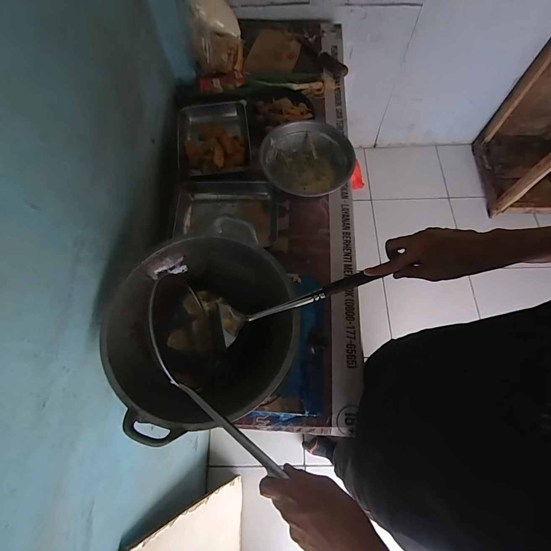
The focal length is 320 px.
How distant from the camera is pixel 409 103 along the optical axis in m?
1.533

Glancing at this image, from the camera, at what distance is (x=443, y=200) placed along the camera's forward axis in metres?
1.604

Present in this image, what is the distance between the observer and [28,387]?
42.4cm

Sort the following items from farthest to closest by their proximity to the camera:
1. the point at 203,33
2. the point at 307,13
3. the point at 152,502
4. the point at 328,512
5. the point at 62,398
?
1. the point at 307,13
2. the point at 203,33
3. the point at 152,502
4. the point at 62,398
5. the point at 328,512

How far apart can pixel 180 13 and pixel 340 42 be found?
56.3 centimetres

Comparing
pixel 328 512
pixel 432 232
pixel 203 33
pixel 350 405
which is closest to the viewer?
pixel 328 512

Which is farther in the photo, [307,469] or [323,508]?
[307,469]

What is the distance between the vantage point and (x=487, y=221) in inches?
61.26

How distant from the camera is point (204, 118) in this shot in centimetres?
94.7

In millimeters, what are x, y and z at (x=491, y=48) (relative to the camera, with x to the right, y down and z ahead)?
(881, -925, 1300)

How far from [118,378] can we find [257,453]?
27.0cm

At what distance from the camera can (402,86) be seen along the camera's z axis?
1455 mm

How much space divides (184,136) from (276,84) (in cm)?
33.7

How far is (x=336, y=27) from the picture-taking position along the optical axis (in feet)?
3.733

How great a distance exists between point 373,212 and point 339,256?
0.956m

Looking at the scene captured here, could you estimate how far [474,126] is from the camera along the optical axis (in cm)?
163.7

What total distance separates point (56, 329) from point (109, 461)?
0.983ft

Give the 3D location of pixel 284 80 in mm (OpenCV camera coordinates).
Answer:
(28, -617, 1006)

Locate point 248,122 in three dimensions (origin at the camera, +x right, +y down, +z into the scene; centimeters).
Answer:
(-8.0, -44.8, 93.2)

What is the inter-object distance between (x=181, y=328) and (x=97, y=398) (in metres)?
0.188

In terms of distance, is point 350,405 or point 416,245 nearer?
point 416,245

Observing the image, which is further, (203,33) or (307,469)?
(307,469)

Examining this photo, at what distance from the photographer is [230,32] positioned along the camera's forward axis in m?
1.060
